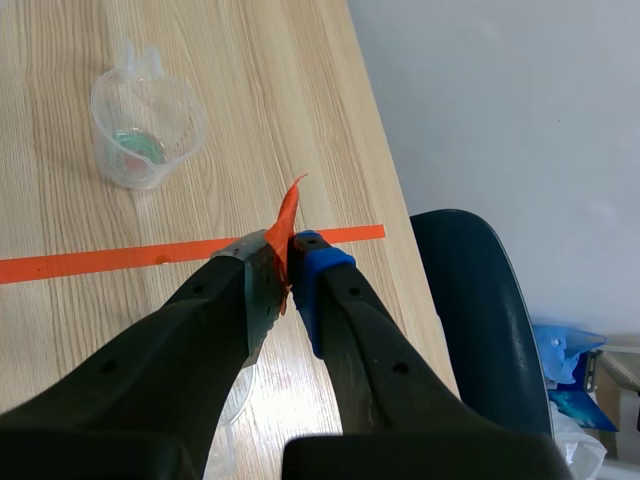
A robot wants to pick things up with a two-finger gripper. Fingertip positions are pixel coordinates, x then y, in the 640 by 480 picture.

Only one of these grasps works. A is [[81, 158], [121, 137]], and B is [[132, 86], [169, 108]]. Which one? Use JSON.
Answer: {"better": "A", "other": "finger_hits_object"}

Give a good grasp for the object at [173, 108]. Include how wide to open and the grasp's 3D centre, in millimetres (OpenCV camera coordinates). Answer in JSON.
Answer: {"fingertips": [[164, 155], [184, 180]], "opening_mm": 29, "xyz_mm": [-142, -66, 366]}

